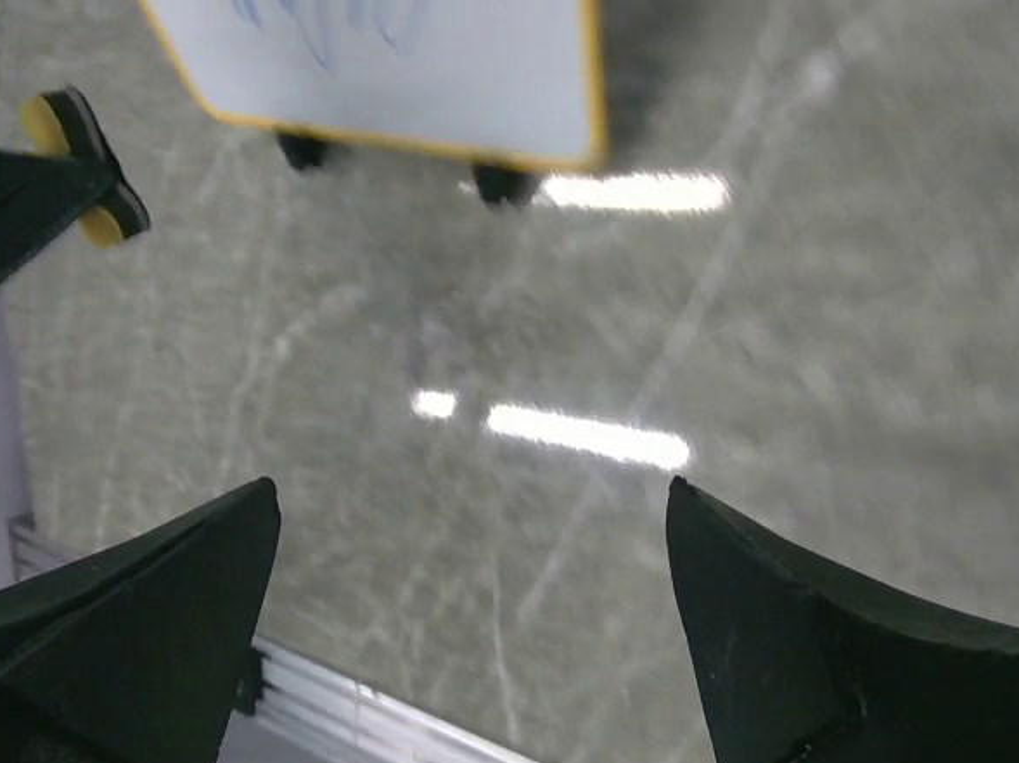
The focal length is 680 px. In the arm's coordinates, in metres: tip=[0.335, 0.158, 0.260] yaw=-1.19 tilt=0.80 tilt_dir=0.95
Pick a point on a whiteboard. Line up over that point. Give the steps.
Whiteboard: pixel (469, 78)
Going straight down, the gripper lands at: (719, 355)
Gap right in the image: about -0.122 m
Gap up in the image: about 0.140 m
Image right, in the arm's axes = (cos(yaw), sin(yaw)) = (cos(-1.19), sin(-1.19)) = (0.372, -0.928)
Image up, in the arm's axes = (-sin(yaw), cos(yaw)) = (0.928, 0.372)
Move = gap right * image right + gap up * image up = -0.122 * (0.372, -0.928) + 0.140 * (0.928, 0.372) = (0.085, 0.165) m
New position = tip + move = (0.335, 0.158) + (0.085, 0.165) = (0.420, 0.323) m
Distance to move = sqrt(0.085^2 + 0.165^2) = 0.186 m
Lined up already (within 0.02 m)? 0.186 >= 0.02, so no
